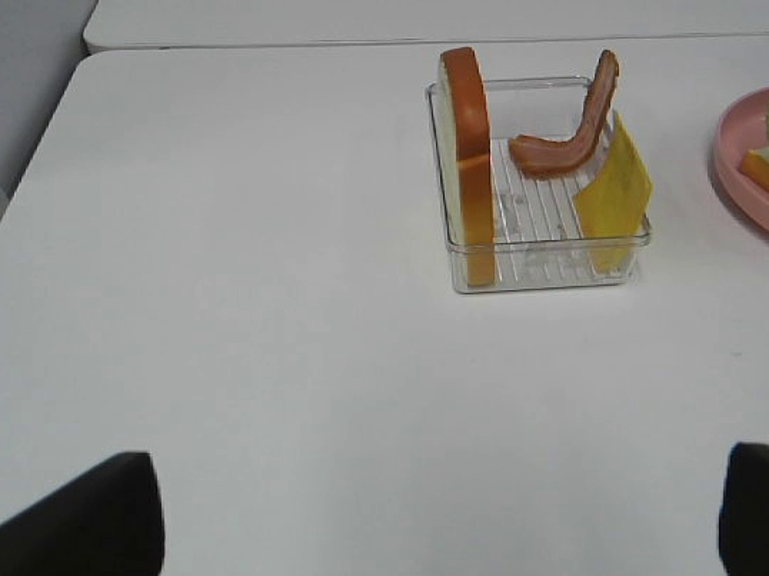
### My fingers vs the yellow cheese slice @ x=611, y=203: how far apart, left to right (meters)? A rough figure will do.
From here, 0.13 meters to the right.

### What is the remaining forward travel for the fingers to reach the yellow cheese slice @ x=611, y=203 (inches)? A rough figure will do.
15 inches or so.

